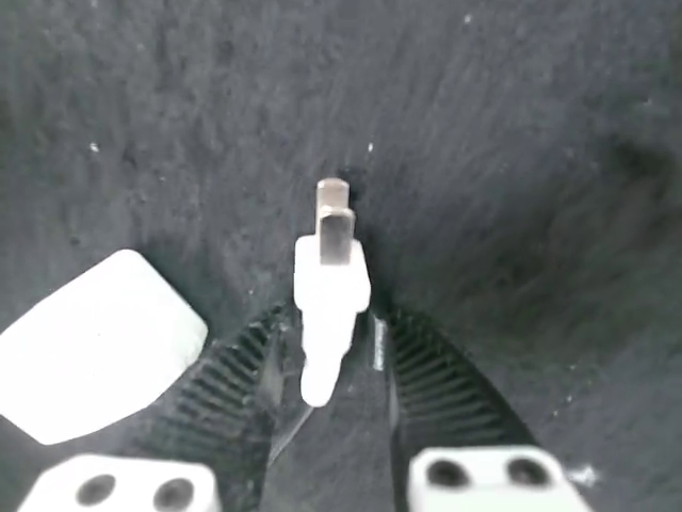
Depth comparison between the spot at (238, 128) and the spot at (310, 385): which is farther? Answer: The spot at (310, 385)
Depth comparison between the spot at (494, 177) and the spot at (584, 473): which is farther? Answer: The spot at (584, 473)
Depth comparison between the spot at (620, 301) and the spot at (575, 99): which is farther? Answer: The spot at (620, 301)
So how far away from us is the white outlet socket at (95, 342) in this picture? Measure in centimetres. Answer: 10 cm
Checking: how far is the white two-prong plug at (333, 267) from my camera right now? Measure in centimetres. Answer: 10 cm
